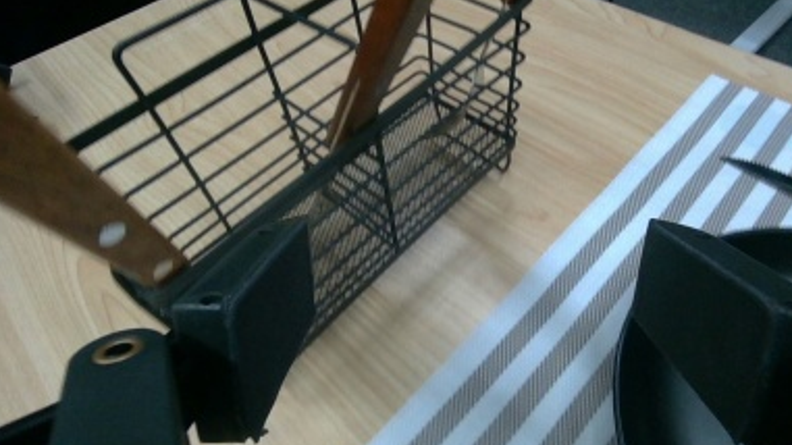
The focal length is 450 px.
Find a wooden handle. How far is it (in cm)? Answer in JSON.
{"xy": [42, 181], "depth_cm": 8.3}
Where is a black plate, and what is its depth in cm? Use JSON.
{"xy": [674, 437], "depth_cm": 20.2}
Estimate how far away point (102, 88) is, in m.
0.40
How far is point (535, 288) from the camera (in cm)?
26.0
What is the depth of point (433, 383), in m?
0.23
